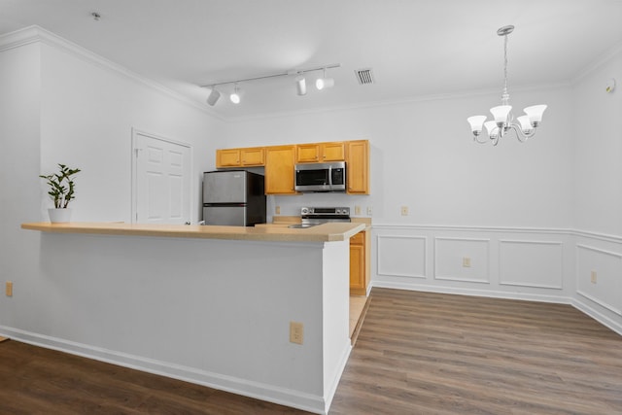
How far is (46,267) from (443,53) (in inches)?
157

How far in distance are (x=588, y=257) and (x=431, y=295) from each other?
5.55 feet

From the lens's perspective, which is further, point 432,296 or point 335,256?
point 432,296

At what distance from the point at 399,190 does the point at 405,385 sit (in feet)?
8.93

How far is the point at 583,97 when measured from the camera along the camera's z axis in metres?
3.32

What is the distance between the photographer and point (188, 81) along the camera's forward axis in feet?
11.6

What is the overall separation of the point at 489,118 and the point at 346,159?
75.1 inches

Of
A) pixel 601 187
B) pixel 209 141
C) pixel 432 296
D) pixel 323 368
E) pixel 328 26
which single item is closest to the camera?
pixel 323 368

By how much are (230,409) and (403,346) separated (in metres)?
1.44

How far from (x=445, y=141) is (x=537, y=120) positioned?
5.52 feet

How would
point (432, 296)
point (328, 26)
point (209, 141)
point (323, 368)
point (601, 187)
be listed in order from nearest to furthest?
1. point (323, 368)
2. point (328, 26)
3. point (601, 187)
4. point (432, 296)
5. point (209, 141)

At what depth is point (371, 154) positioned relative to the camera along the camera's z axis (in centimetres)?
430

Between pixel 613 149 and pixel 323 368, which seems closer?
pixel 323 368

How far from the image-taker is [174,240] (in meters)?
1.98

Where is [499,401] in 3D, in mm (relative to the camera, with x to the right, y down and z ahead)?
(1109, 1147, 1764)

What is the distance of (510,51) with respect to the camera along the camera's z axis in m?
2.84

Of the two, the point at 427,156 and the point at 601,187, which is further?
the point at 427,156

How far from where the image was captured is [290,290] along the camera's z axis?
1721 mm

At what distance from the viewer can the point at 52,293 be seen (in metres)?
2.39

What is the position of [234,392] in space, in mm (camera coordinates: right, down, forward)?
(-471, 1140, 1846)

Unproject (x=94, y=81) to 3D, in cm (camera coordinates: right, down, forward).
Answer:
(-212, -124, 293)

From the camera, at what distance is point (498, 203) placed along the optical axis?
12.5 feet

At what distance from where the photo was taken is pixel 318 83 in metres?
3.06
